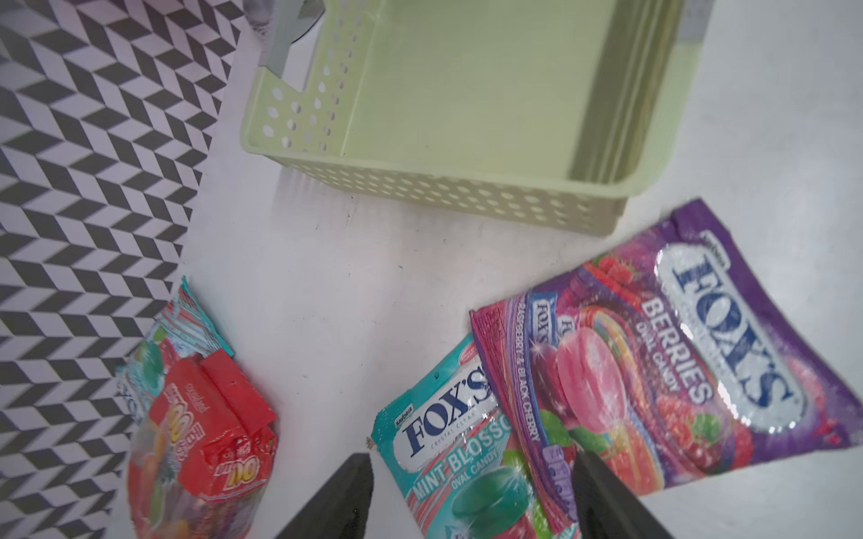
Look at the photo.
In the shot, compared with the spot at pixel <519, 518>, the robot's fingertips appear higher.
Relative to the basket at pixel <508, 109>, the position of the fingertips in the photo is lower.
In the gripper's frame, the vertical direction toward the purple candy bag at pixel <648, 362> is down.
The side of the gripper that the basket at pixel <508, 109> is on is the right.
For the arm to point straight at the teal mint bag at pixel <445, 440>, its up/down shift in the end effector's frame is 0.112 meters down.
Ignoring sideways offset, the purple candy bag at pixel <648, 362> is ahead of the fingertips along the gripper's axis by 0.066 meters.
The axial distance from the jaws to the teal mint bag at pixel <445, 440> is 0.090 meters.
